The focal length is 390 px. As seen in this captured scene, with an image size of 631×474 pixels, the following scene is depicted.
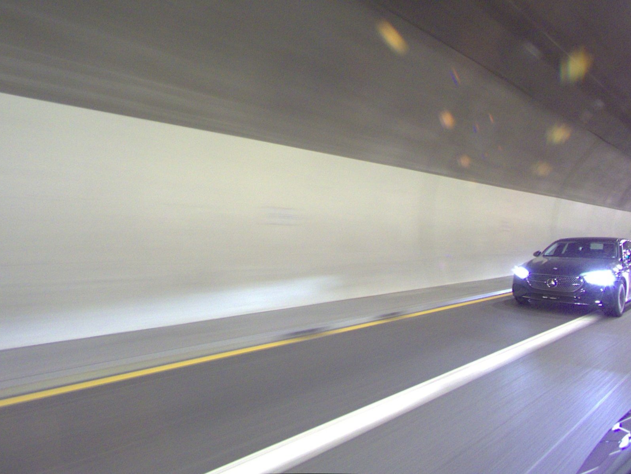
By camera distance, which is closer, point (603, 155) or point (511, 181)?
point (511, 181)

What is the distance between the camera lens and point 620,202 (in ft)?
76.2

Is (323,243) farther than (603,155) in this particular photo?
No

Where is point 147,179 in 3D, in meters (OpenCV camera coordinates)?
(-2.56, -0.83, 5.93)

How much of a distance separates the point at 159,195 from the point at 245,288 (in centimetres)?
207

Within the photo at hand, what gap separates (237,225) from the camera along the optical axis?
6947 millimetres

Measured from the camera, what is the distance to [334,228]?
8.51 meters

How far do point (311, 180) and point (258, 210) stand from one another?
1401 mm

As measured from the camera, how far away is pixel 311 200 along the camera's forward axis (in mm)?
8073

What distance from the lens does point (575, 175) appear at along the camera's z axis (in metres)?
17.2

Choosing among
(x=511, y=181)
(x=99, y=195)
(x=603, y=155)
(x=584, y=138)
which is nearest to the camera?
(x=99, y=195)

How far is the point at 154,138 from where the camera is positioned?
587cm

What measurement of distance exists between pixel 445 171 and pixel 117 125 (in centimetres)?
843

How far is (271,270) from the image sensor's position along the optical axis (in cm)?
729

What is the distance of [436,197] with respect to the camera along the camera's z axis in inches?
435

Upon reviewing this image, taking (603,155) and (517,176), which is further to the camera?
(603,155)

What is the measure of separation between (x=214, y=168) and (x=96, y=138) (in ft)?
5.94

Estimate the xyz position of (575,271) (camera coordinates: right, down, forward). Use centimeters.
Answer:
(495, 63, 752)

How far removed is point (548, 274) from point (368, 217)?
3.85 m

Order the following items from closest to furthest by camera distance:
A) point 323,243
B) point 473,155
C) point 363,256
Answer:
1. point 323,243
2. point 363,256
3. point 473,155

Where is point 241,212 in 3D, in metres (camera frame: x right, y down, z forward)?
(-1.33, -0.43, 7.01)

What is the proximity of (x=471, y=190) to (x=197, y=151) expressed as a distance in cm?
895

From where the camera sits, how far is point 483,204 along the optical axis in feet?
42.2
